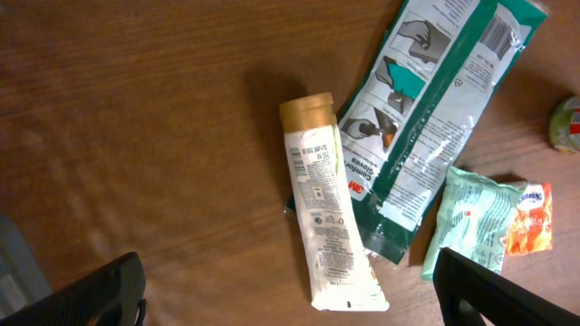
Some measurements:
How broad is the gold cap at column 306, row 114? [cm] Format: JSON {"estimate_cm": 2.6}
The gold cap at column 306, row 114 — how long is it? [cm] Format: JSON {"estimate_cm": 4.2}
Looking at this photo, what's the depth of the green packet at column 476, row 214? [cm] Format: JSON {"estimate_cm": 29.2}
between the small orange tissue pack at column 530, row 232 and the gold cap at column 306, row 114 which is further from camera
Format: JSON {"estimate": "small orange tissue pack"}
